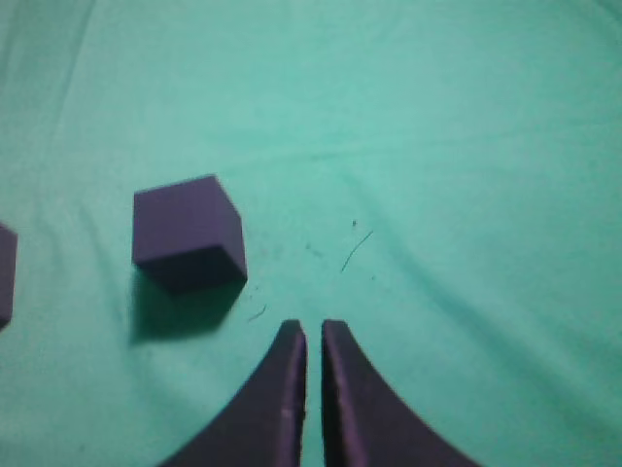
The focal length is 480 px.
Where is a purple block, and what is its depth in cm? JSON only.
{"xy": [189, 242], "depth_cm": 27.6}
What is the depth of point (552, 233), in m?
0.297
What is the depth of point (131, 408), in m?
0.284
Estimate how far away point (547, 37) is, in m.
0.390
